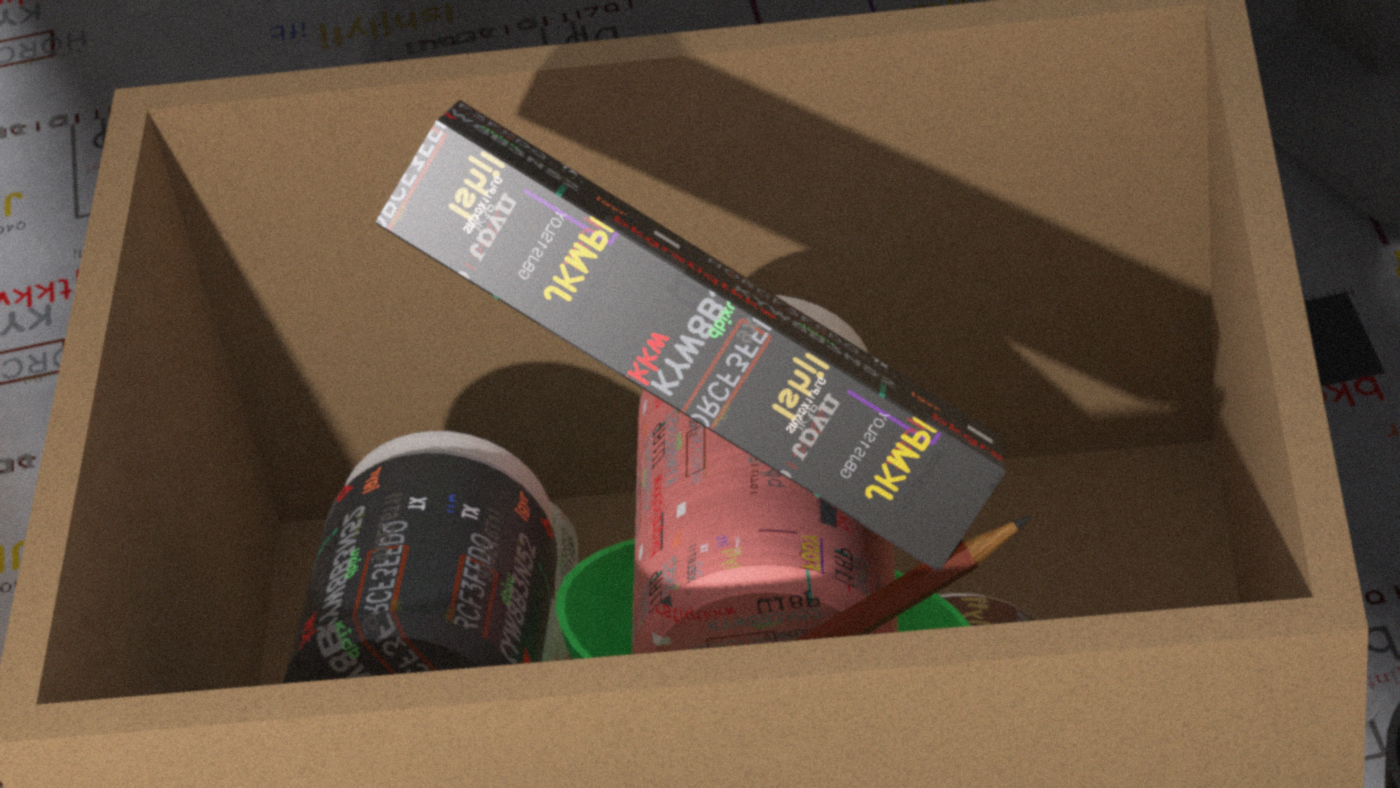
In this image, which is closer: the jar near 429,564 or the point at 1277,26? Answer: the jar near 429,564
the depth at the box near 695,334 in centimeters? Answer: 99.4 centimeters
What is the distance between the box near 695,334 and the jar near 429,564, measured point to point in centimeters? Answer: 12.8 centimeters
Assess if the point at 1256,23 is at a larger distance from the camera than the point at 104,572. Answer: yes
